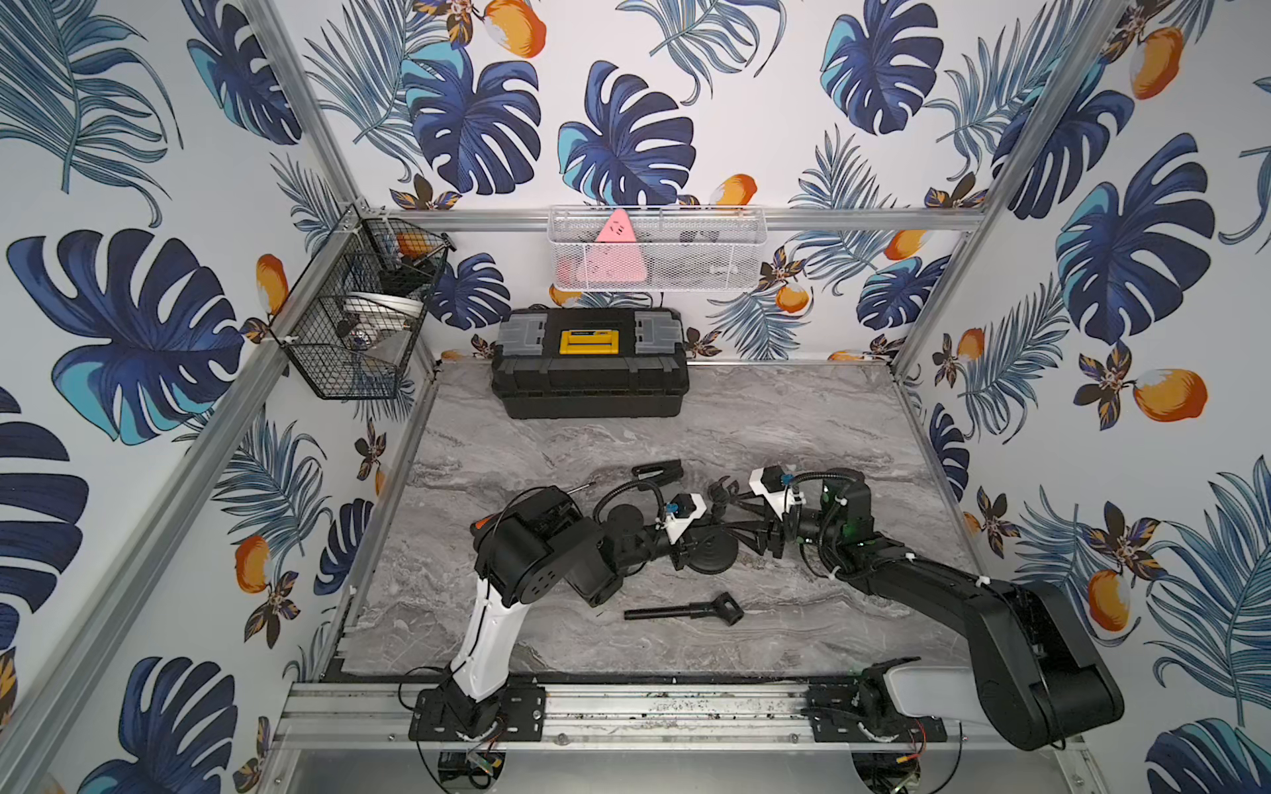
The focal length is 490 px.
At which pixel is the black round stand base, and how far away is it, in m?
(710, 552), 0.918 m
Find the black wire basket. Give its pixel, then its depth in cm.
(349, 330), 85.3 cm
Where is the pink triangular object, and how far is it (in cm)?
(614, 253), 93.8 cm
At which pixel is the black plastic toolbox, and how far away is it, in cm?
(549, 362), 99.3 cm
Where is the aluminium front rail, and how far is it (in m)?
(309, 716), 0.773 m
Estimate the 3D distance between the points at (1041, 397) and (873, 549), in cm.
44.8
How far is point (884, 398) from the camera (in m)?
1.179
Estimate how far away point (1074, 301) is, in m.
0.762
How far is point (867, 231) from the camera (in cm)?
99.0
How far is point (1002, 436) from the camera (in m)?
0.915
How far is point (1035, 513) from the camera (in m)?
0.837
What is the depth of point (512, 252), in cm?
102.1
